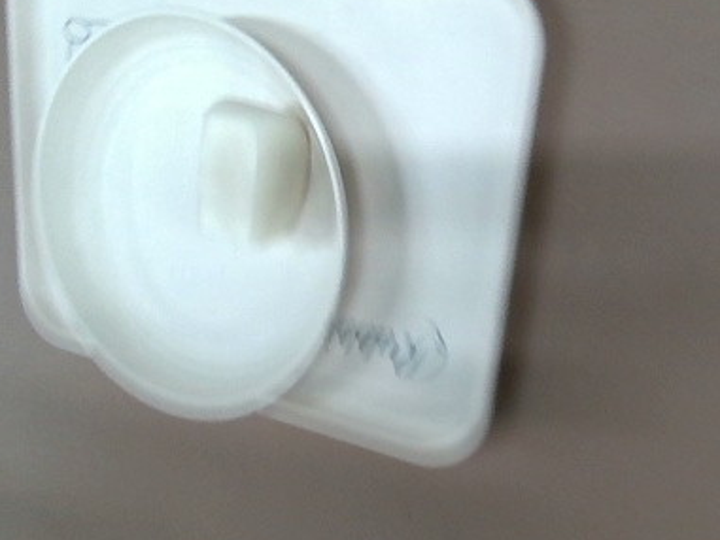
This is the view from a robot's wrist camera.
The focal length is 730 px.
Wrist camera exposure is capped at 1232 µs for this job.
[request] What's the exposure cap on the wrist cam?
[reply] The exposure cap is 1232 µs.
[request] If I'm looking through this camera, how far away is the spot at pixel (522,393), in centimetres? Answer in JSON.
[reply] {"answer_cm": 32.8}
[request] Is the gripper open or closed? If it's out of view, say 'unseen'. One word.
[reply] Unseen
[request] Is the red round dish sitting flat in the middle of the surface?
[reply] The round dish is white, not red.
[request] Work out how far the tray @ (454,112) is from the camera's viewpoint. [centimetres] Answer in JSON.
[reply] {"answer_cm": 32.1}
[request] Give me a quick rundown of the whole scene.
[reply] A round, shallow white dish with a pale blocky item in it overlaps a white tray-like piece with rounded corners. There's some faint dark marking on the tray-like piece, and the background is plain grey-brown. The image is a bit blurry.
